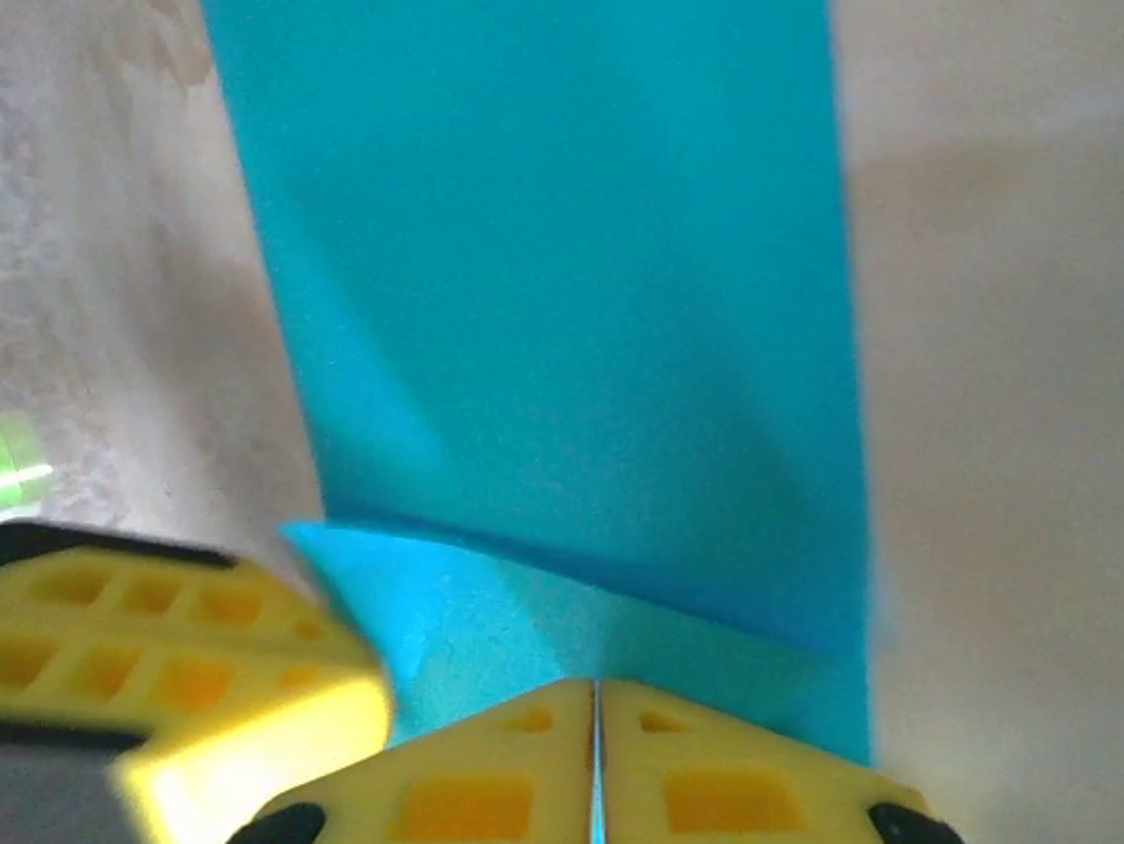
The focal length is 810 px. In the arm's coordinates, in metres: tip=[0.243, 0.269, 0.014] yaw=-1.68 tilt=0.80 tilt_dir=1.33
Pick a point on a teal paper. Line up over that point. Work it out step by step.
Teal paper: pixel (536, 138)
Going straight down, the gripper lands at: (621, 704)
Error right in the picture ≈ -0.011 m
Error up in the picture ≈ 0.063 m
Picture right, in the arm's axes = (cos(yaw), sin(yaw)) = (cos(-1.68), sin(-1.68)) = (-0.109, -0.994)
Picture up, in the arm's axes = (-sin(yaw), cos(yaw)) = (0.994, -0.109)
Move = error right * picture right + error up * picture up = -0.011 * (-0.109, -0.994) + 0.063 * (0.994, -0.109) = (0.064, 0.004) m
Target = tip + move = (0.243, 0.269) + (0.064, 0.004) = (0.307, 0.273) m
Distance to move = sqrt(0.064^2 + 0.004^2) = 0.064 m
Lined up before the move (within 0.02 m)? 0.064 >= 0.02, so no
